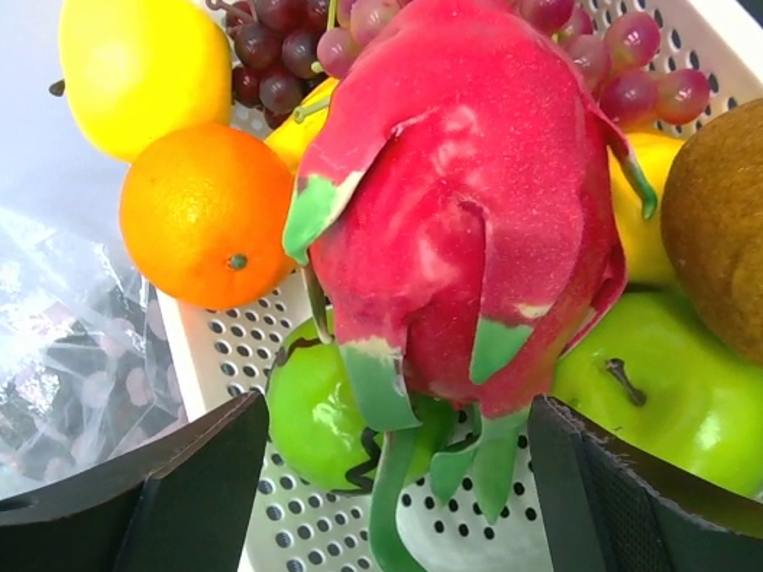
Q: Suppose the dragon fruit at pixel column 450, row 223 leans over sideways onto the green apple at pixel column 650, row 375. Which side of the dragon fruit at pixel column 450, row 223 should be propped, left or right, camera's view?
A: right
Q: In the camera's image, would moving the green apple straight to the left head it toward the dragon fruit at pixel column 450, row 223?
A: yes
